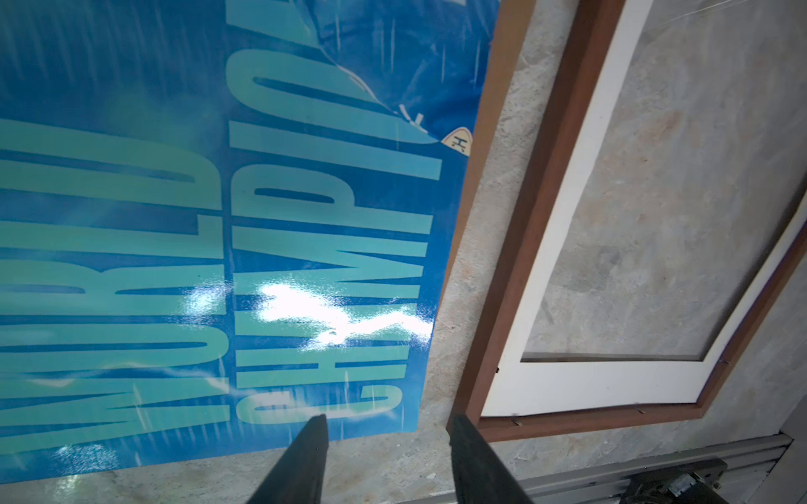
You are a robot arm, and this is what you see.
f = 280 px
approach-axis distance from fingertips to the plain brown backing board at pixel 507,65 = 11.8 cm
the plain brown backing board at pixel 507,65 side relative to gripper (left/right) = right
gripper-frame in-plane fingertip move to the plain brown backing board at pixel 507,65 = right 6.5 cm, up 11.0 cm
